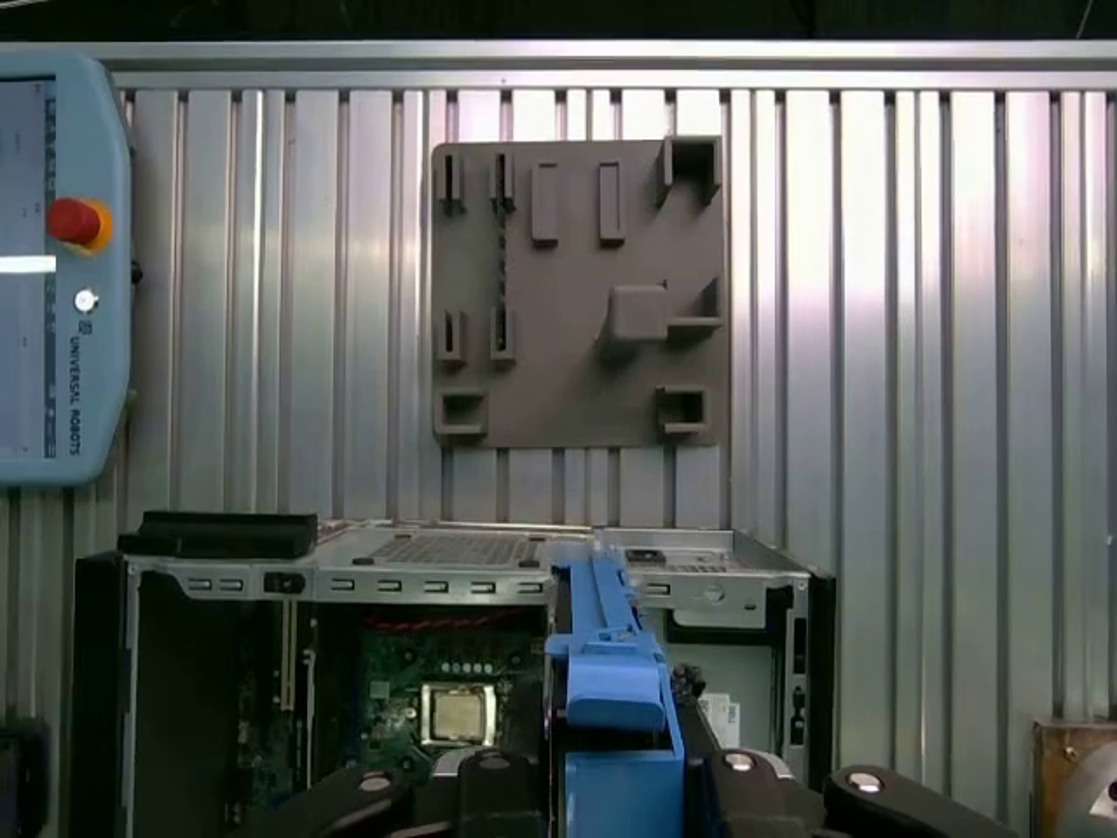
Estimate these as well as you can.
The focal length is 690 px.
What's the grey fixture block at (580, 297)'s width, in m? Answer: 0.203
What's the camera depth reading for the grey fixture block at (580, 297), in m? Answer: 0.482
